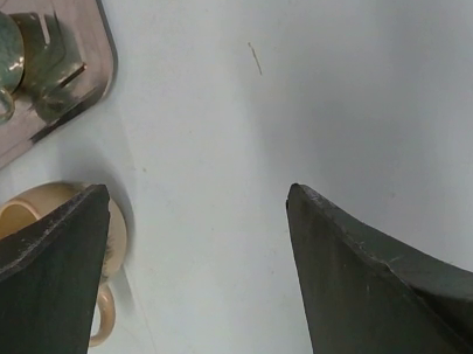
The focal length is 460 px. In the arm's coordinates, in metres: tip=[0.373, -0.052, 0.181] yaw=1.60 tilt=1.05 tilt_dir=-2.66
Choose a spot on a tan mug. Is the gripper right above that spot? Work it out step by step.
Tan mug: at (30, 206)
Where the gripper would land: (365, 170)
Error right in the picture ≈ -0.228 m
Error up in the picture ≈ -0.031 m
Picture right, in the arm's axes = (cos(yaw), sin(yaw)) = (cos(1.60), sin(1.60)) = (-0.029, 1.000)
Picture up, in the arm's axes = (-sin(yaw), cos(yaw)) = (-1.000, -0.029)
Move = error right * picture right + error up * picture up = -0.228 * (-0.029, 1.000) + (-0.031) * (-1.000, -0.029) = (0.038, -0.227) m
Goal = tip + move = (0.373, -0.052) + (0.038, -0.227) = (0.411, -0.279) m
Distance to move = sqrt(0.038^2 + (-0.227)^2) = 0.230 m
Lined up (within 0.02 m)? 0.230 >= 0.02, so no
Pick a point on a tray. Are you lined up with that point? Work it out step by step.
Tray: at (54, 5)
Where the gripper would land: (365, 170)
Error right in the picture ≈ -0.306 m
Error up in the picture ≈ 0.157 m
Picture right, in the arm's axes = (cos(yaw), sin(yaw)) = (cos(1.60), sin(1.60)) = (-0.029, 1.000)
Picture up, in the arm's axes = (-sin(yaw), cos(yaw)) = (-1.000, -0.029)
Move = error right * picture right + error up * picture up = -0.306 * (-0.029, 1.000) + 0.157 * (-1.000, -0.029) = (-0.148, -0.311) m
Goal = tip + move = (0.373, -0.052) + (-0.148, -0.311) = (0.225, -0.363) m
Distance to move = sqrt((-0.148)^2 + (-0.311)^2) = 0.344 m
Lined up (within 0.02 m)? 0.344 >= 0.02, so no
